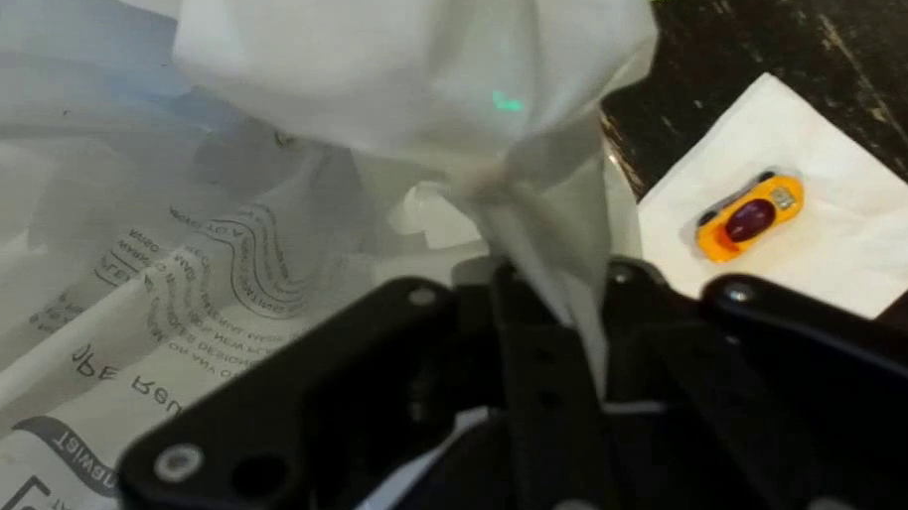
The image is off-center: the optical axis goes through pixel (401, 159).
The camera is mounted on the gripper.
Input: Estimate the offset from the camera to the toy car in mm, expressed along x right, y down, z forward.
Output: (237, 29, 473)
